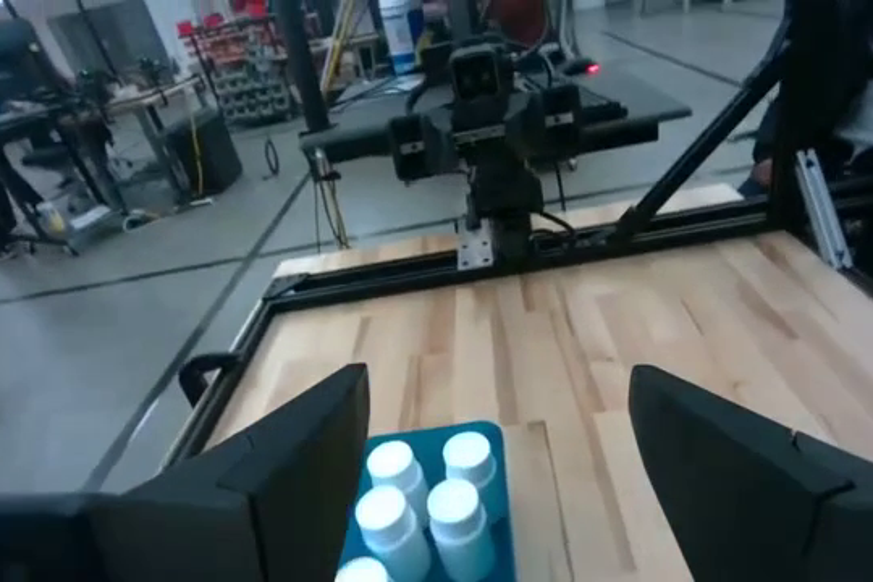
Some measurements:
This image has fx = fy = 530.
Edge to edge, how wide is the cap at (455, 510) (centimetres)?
3.6 cm.

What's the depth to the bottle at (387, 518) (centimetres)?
35.2 cm.

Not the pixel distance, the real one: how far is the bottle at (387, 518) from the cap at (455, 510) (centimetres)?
4.7 cm.

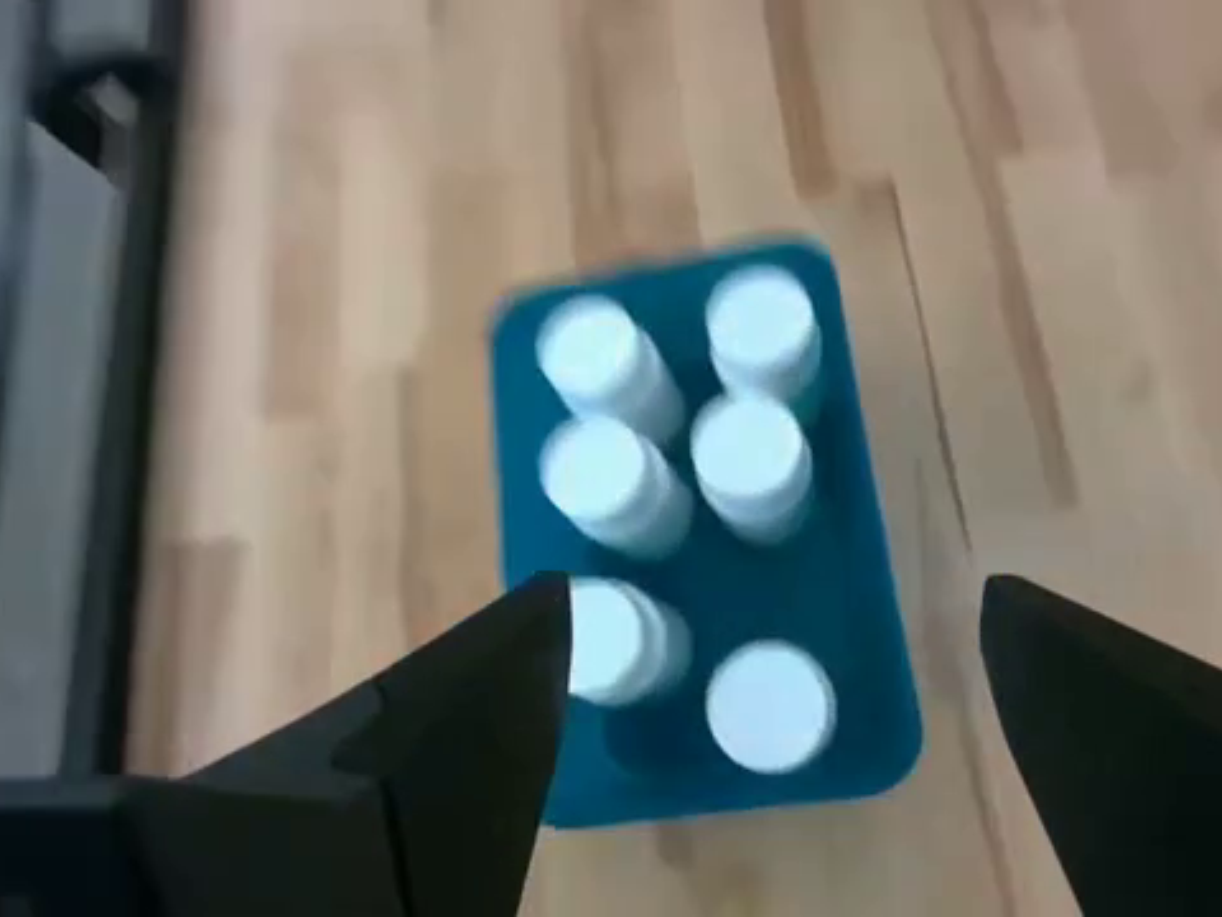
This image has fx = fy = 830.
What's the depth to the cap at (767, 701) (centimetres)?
24.1 cm.

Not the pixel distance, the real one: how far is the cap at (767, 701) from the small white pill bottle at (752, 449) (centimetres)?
7.8 cm.

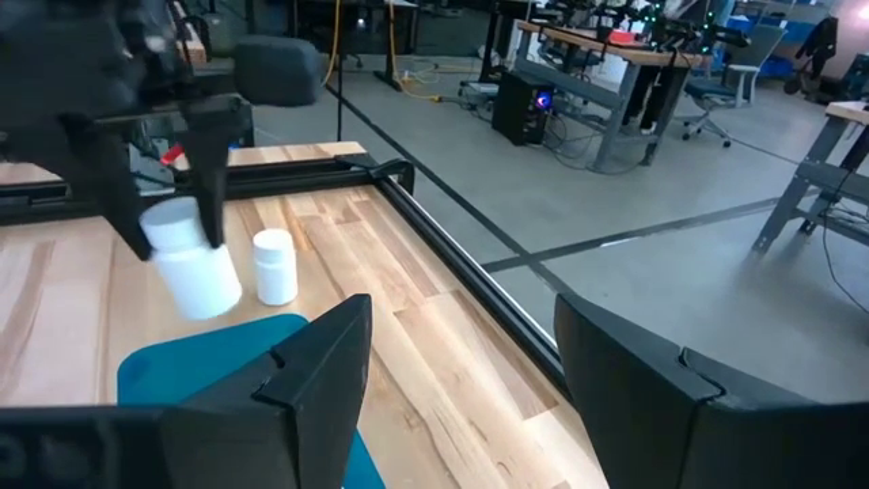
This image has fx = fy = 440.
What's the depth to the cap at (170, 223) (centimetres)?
24.4 cm.

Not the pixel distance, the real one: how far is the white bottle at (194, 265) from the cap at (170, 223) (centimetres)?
2.9 cm.

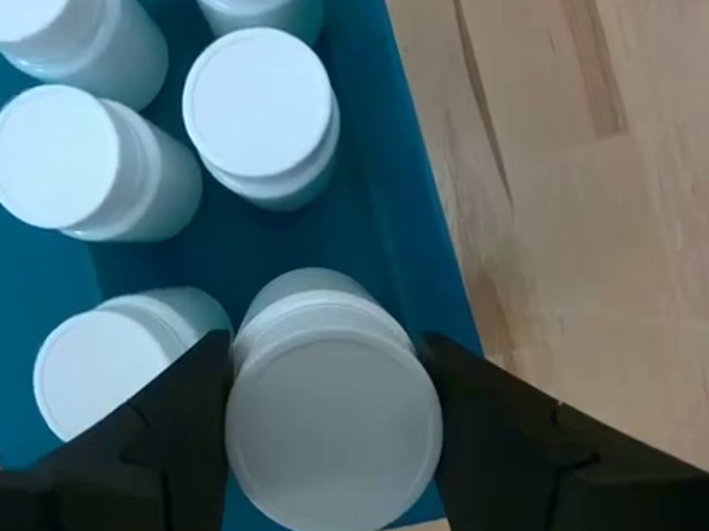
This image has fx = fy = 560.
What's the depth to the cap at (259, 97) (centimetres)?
13.0 cm.

